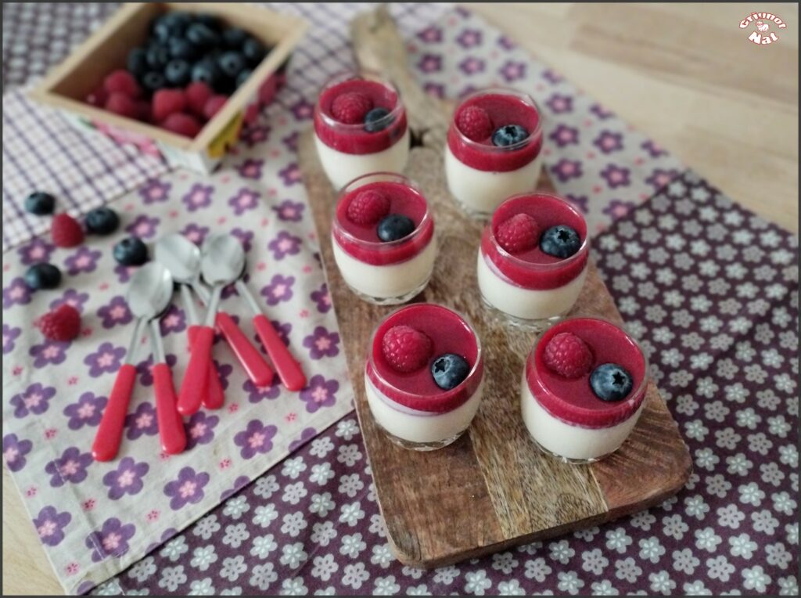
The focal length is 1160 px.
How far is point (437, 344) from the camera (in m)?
0.560
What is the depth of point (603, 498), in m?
0.554
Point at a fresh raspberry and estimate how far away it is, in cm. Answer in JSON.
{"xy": [406, 349], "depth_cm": 54.4}
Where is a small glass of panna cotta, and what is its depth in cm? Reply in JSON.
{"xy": [424, 375], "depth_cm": 54.8}
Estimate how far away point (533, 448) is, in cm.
56.9
